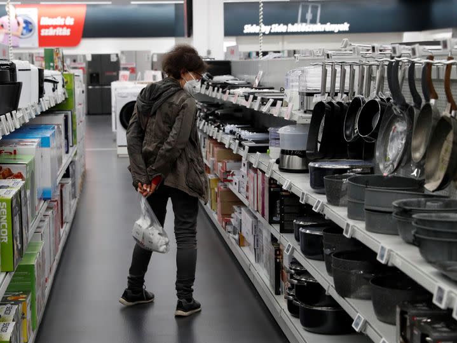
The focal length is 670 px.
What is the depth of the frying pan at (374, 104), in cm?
286.9
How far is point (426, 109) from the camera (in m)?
2.330
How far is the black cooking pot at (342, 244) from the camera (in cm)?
290.8
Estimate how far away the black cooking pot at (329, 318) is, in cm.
318.8
